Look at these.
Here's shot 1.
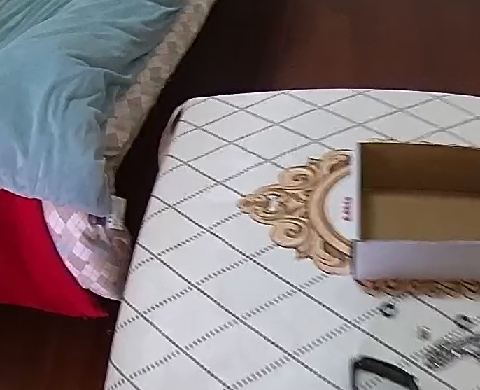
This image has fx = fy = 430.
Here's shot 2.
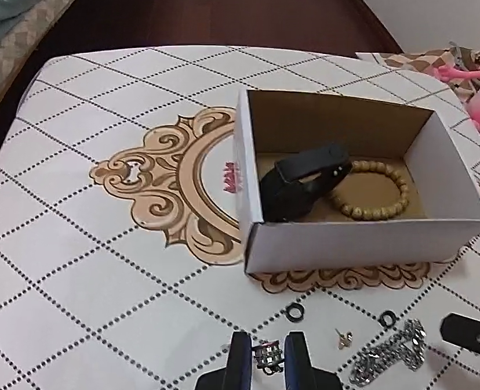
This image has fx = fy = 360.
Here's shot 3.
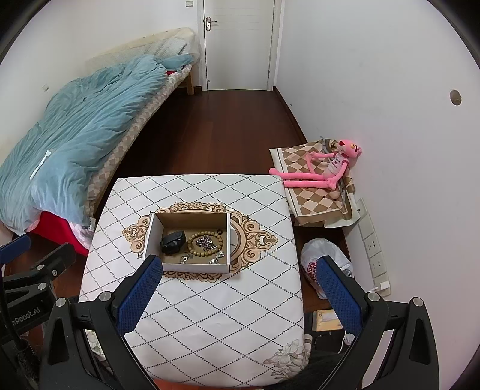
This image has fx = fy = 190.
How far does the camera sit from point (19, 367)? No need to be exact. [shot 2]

About 19 cm

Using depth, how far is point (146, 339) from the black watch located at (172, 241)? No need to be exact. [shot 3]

About 25 cm

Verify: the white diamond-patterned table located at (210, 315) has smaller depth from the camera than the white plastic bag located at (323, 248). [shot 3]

Yep

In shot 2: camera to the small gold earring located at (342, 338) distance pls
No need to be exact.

About 23 cm

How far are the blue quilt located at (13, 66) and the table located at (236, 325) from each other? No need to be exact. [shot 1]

About 48 cm

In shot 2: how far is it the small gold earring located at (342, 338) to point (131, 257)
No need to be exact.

About 17 cm

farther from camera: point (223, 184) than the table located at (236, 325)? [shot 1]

Yep

